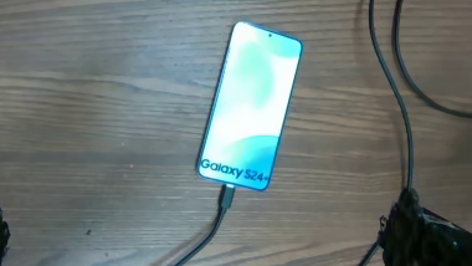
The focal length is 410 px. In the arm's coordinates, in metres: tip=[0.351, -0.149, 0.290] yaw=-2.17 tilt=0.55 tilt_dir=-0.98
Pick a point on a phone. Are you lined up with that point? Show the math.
Phone: at (263, 52)
Where the gripper would land: (130, 129)
Offset right in the picture ≈ 0.130 m
Offset up in the picture ≈ 0.076 m
Picture right, in the arm's axes = (cos(yaw), sin(yaw)) = (cos(-2.17), sin(-2.17)) = (-0.564, -0.826)
Picture up, in the arm's axes = (-sin(yaw), cos(yaw)) = (0.826, -0.564)
Move = offset right * picture right + offset up * picture up = 0.130 * (-0.564, -0.826) + 0.076 * (0.826, -0.564) = (-0.011, -0.150) m
Goal = tip + move = (0.351, -0.149) + (-0.011, -0.150) = (0.340, -0.299) m
Distance to move = sqrt((-0.011)^2 + (-0.150)^2) = 0.150 m
Lined up (within 0.02 m)? 0.150 >= 0.02, so no
